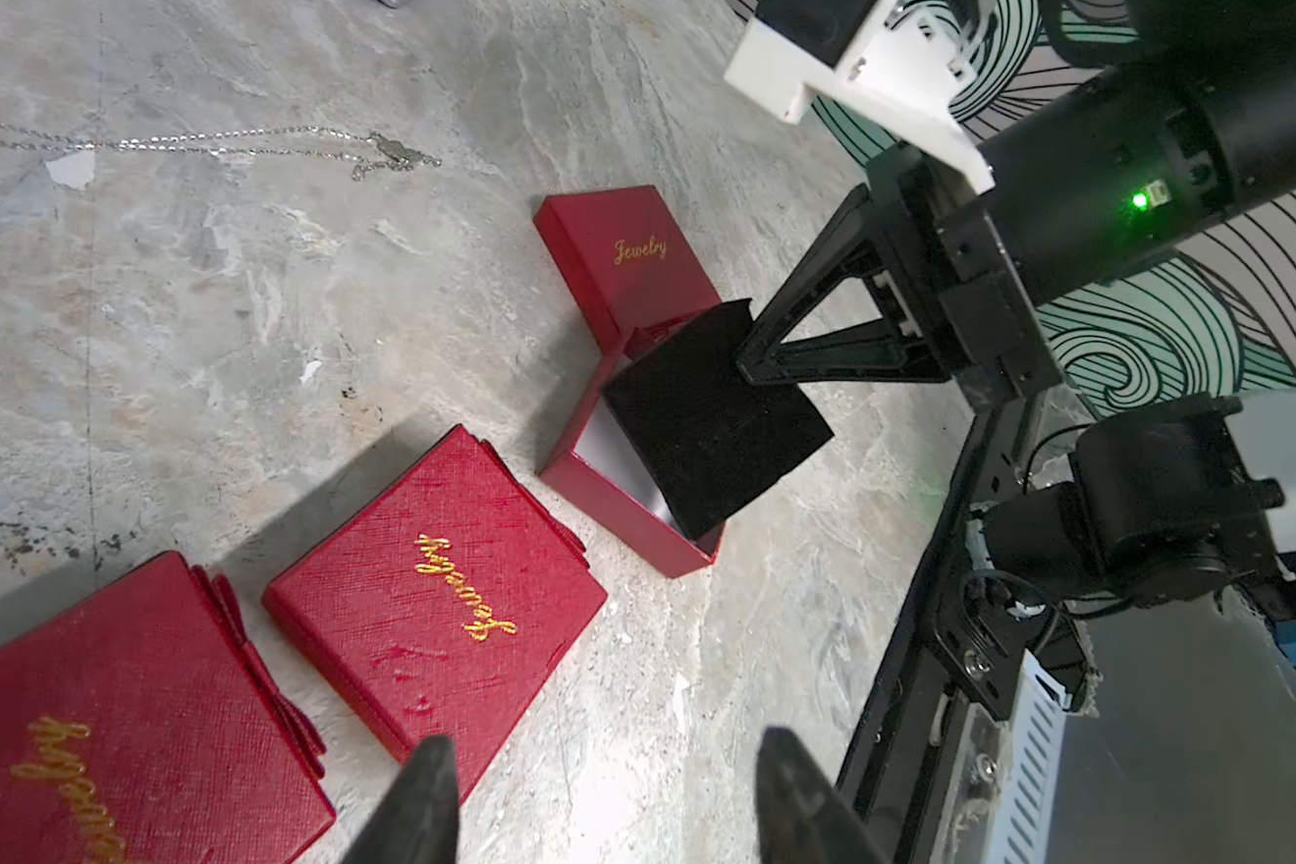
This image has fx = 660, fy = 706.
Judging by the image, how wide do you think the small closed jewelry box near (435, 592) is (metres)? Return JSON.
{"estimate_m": 0.089}
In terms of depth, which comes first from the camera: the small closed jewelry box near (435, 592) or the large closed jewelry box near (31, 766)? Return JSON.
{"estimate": "large closed jewelry box"}
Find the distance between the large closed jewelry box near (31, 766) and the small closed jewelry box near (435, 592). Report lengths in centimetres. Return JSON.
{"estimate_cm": 10.3}
